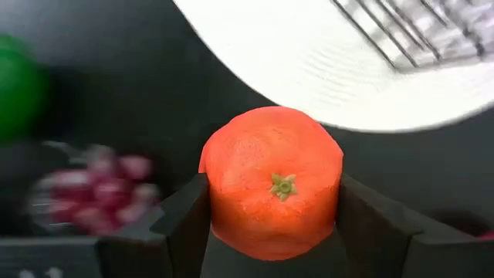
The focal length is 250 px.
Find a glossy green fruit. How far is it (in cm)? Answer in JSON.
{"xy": [23, 81], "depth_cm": 16.0}
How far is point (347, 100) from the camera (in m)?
0.18
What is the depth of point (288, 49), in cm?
17.6
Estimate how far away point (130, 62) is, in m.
0.17
